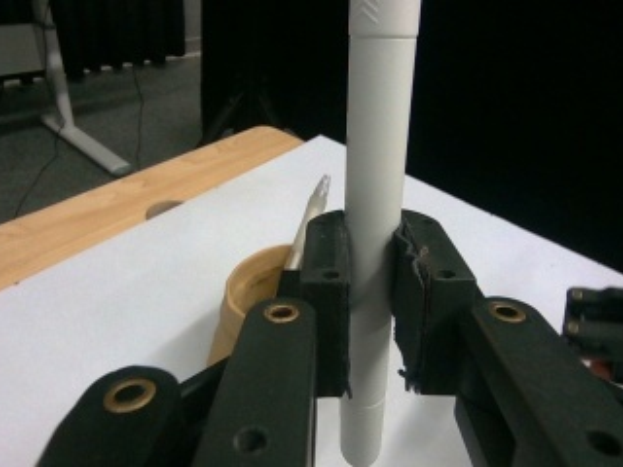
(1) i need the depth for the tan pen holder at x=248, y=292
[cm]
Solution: Approximately 26.8cm
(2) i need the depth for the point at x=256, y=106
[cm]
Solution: Approximately 141.7cm
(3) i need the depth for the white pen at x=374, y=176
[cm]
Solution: Approximately 9.1cm
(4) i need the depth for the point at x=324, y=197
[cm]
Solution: Approximately 27.0cm
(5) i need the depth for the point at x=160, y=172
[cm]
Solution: Approximately 49.2cm
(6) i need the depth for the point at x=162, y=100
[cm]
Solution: Approximately 205.2cm
